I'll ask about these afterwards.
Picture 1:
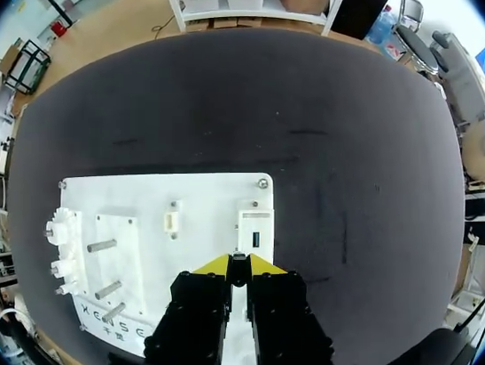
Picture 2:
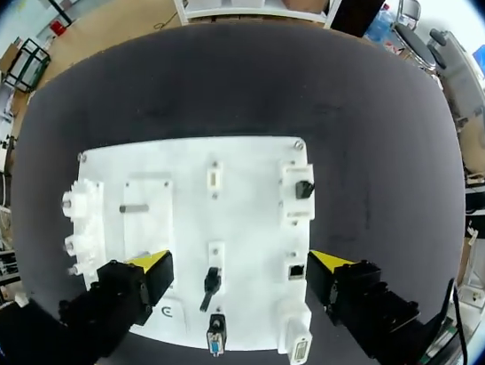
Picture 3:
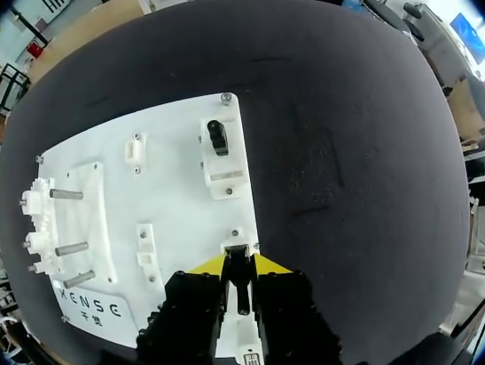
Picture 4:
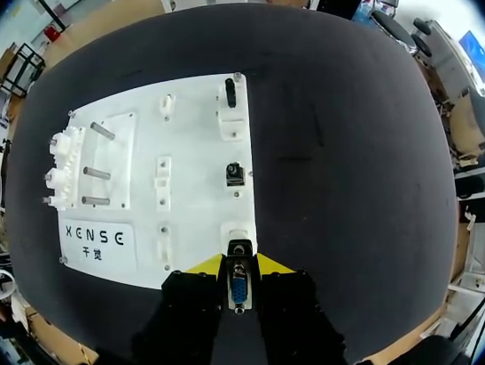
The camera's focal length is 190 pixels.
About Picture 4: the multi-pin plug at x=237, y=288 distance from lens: 0.093 m
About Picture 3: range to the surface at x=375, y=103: 0.168 m
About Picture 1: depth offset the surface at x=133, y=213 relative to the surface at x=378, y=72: -0.028 m
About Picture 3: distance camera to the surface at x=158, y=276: 0.135 m
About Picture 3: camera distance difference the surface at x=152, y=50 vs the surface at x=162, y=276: 0.036 m
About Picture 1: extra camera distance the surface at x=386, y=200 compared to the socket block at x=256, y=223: 0.027 m
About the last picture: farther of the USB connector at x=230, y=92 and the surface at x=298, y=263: the surface at x=298, y=263
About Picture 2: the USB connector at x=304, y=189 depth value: 0.133 m
